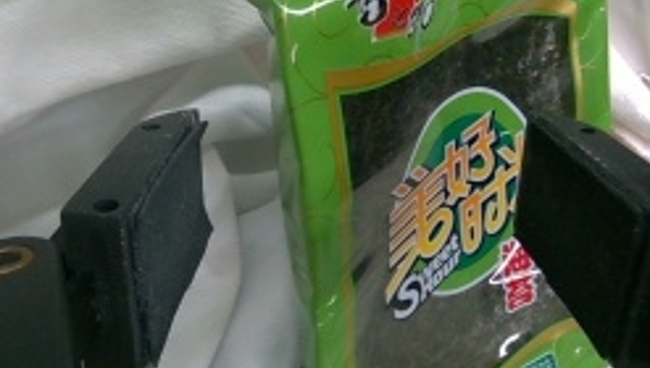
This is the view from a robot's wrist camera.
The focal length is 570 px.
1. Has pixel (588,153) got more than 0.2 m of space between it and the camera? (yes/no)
No.
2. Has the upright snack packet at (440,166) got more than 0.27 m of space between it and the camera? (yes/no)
No.
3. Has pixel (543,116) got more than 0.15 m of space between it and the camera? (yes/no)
No.
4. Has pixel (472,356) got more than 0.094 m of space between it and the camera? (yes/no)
Yes.
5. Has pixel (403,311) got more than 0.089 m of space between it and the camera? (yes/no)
Yes.
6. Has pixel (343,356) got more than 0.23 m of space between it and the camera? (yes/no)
No.
